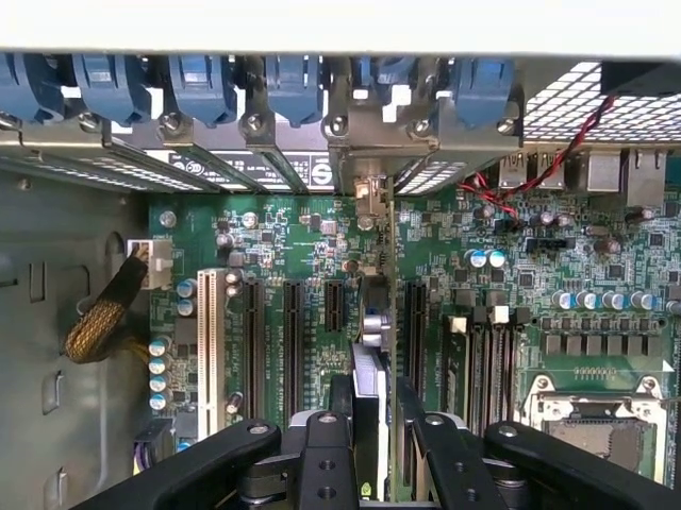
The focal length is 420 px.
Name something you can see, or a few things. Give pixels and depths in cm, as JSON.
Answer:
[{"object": "gpu", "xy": [369, 367], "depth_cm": 14.2}, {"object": "motherboard", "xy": [596, 276], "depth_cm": 21.3}]

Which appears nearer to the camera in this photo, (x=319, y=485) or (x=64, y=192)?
(x=319, y=485)

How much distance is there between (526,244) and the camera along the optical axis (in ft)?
0.695

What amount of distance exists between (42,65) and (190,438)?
18.1 centimetres

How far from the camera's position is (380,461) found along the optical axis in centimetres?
12.9

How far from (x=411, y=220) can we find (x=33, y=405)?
174 mm

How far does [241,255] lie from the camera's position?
0.212 m

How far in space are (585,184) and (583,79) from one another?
3.66 inches

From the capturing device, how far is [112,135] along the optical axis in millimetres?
106

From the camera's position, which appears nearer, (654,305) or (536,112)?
(536,112)

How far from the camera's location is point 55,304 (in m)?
0.157

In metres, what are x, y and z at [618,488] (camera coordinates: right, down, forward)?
(0.052, 0.043, 0.078)

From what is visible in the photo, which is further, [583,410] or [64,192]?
[583,410]

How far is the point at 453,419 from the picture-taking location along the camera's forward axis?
4.50 inches

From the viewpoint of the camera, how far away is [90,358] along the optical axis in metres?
0.156

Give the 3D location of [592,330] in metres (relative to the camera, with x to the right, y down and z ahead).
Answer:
(0.130, 0.037, 0.213)

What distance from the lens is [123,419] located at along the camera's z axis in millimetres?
202

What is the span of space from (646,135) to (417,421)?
0.473 ft
